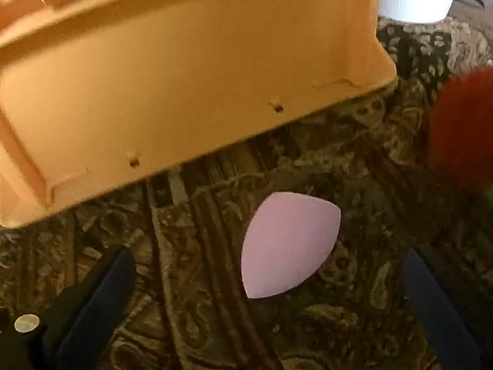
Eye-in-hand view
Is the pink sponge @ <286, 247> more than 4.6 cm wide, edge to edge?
No
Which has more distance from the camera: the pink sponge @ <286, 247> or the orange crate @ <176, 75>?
The orange crate
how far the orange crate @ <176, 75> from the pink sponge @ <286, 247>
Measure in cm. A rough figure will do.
10 cm
